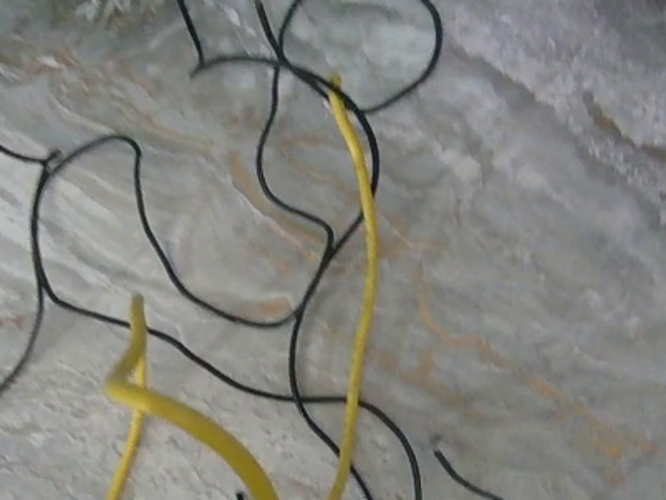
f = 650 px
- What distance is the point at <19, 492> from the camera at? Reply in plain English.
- It's 185 millimetres away.
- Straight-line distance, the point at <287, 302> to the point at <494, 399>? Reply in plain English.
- Approximately 64 millimetres.
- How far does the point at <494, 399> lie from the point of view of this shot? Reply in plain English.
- It's 177 millimetres away.
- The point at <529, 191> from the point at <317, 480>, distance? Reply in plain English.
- Roughly 101 millimetres.
